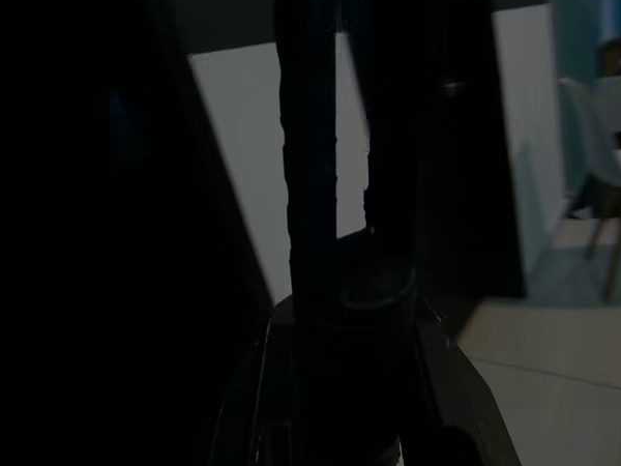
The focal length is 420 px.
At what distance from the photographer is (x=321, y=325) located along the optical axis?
7.0 centimetres

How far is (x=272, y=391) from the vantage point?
67mm

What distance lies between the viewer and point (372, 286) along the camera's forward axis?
0.07m

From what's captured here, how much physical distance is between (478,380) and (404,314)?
1.8cm

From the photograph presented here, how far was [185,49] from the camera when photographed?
511 mm

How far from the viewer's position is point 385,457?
0.260 feet

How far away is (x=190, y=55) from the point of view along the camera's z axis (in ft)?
1.70

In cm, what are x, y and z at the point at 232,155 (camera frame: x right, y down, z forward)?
(-10.5, -10.4, 56.6)

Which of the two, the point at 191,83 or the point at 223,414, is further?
the point at 191,83

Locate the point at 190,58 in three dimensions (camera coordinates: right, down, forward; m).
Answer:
(-0.148, -0.215, 0.517)

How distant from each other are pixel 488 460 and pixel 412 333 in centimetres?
2.2

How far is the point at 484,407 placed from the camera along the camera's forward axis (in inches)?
2.63

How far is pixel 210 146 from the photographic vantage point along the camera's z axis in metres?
0.54

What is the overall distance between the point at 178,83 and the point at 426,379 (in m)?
0.53

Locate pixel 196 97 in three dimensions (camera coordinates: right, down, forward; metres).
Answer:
(-0.144, -0.170, 0.527)

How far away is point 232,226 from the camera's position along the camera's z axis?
0.57 metres

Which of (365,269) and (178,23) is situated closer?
(365,269)

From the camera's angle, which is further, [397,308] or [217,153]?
[217,153]

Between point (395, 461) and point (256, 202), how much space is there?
0.53 metres

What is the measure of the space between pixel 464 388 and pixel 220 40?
0.56m

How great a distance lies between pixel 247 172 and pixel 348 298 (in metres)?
0.54
